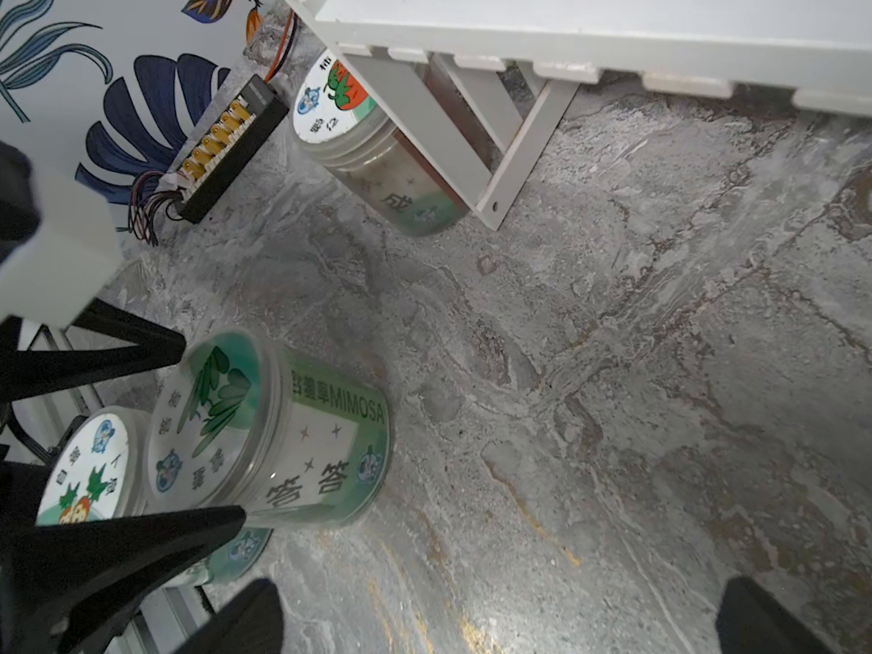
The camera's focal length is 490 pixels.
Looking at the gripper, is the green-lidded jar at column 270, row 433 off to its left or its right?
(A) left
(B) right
(A) left
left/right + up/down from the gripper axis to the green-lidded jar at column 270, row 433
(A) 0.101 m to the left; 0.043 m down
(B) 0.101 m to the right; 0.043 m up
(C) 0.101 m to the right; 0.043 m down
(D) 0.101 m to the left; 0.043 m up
(A) 0.101 m to the left; 0.043 m down
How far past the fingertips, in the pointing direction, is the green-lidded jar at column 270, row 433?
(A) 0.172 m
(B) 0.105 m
(B) 0.105 m
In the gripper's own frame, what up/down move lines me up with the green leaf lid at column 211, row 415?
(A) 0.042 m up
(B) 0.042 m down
(B) 0.042 m down
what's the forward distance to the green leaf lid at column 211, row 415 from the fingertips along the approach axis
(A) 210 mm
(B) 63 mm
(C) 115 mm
(C) 115 mm
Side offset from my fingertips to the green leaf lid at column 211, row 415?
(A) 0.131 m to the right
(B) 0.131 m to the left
(B) 0.131 m to the left
